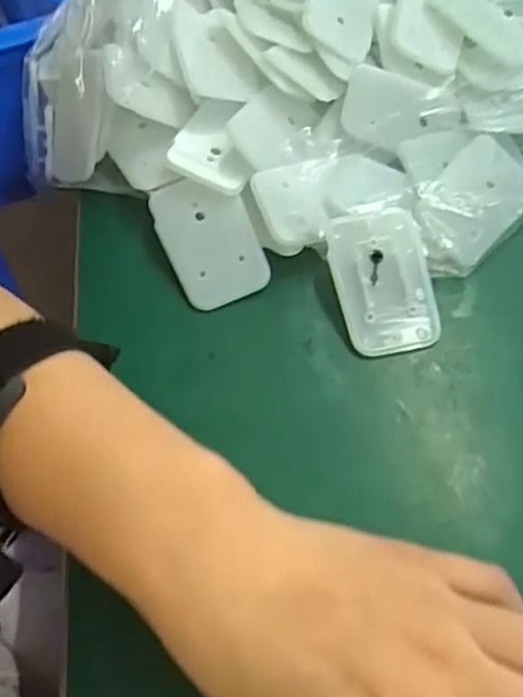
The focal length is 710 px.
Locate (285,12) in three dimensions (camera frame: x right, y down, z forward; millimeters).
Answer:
(13, -187, 383)

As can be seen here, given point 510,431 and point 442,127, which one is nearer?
point 510,431

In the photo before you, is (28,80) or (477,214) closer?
(477,214)

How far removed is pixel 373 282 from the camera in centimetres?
32.9

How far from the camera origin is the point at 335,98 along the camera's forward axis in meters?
0.37

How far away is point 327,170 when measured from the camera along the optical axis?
1.099 ft

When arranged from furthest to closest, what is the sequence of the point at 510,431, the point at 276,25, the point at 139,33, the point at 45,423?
1. the point at 276,25
2. the point at 139,33
3. the point at 510,431
4. the point at 45,423

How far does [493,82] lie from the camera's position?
37.0cm

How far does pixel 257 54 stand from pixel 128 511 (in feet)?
0.84

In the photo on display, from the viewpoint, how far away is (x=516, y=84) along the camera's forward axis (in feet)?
1.22

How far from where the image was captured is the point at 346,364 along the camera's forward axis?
1.073ft

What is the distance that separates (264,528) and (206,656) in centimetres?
4.0

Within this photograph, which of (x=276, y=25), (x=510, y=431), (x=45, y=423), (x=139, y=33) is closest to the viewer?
(x=45, y=423)

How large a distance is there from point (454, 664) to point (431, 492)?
9.3 cm

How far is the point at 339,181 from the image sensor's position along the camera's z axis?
337 millimetres

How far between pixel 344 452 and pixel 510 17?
0.895 ft

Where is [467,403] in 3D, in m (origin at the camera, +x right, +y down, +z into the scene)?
(0.090, 0.024, 0.315)

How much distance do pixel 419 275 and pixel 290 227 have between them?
6.4 centimetres

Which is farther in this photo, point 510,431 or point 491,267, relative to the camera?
point 491,267

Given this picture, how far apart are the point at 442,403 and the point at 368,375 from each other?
3.4 cm

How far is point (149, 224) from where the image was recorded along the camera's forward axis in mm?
355

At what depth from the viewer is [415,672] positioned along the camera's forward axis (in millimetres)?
205

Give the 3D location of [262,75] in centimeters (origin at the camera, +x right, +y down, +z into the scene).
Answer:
(0.1, -14.3, 36.1)
